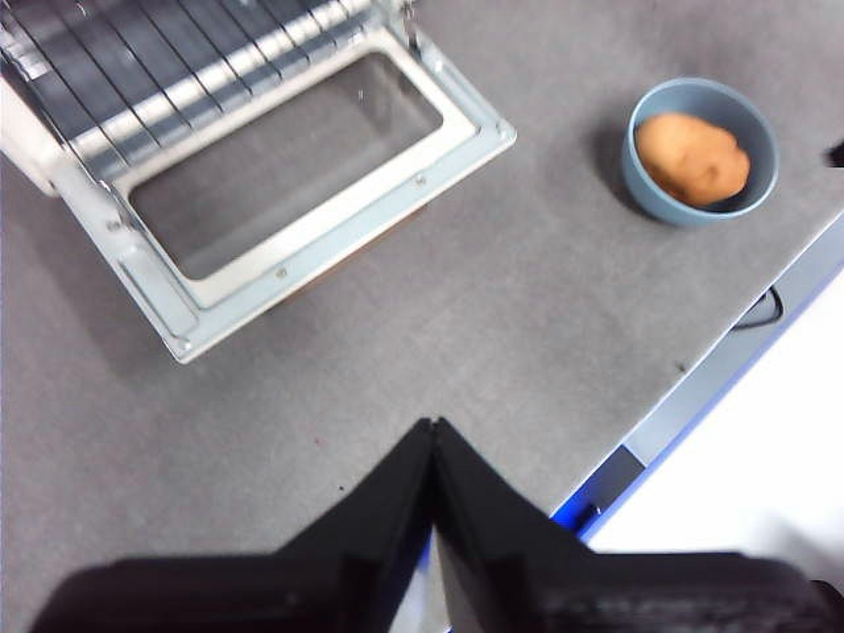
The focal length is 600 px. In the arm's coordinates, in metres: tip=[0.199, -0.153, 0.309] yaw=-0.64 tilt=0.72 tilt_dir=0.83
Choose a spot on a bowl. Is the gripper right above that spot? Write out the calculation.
Bowl: at (660, 199)
Going straight down, the gripper lands at: (397, 515)
Gap right in the image ≈ 0.192 m
Gap up in the image ≈ 0.224 m
Image right, in the arm's axes = (cos(yaw), sin(yaw)) = (cos(-0.64), sin(-0.64)) = (0.802, -0.597)
Image up, in the arm's axes = (-sin(yaw), cos(yaw)) = (0.597, 0.802)
Move = gap right × image right + gap up × image up = 0.192 × (0.802, -0.597) + 0.224 × (0.597, 0.802) = (0.288, 0.065) m
Target = tip + move = (0.199, -0.153) + (0.288, 0.065) = (0.487, -0.088) m
Length of the move = √(0.288² + 0.065²) = 0.295 m
Lined up (within 0.02 m)? 0.295 ≥ 0.02, so no
